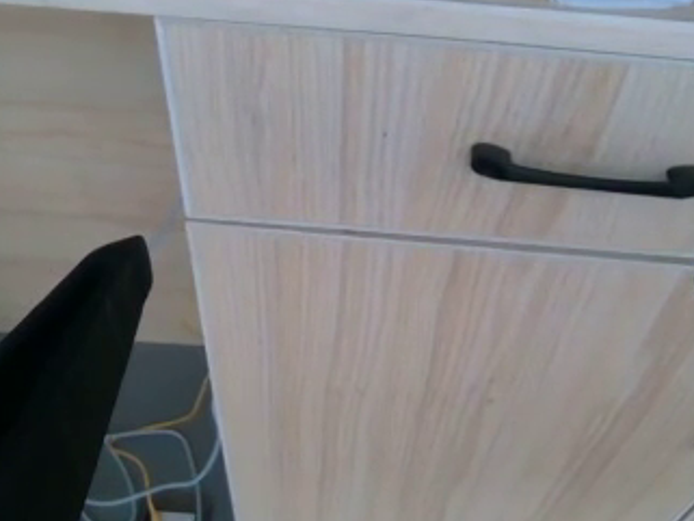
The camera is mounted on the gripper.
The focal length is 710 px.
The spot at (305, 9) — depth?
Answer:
~0.328 m
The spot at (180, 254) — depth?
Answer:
~1.159 m
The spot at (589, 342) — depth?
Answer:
~0.495 m
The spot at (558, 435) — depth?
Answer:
~0.592 m
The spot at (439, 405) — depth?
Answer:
~0.565 m
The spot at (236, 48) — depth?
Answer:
~0.343 m
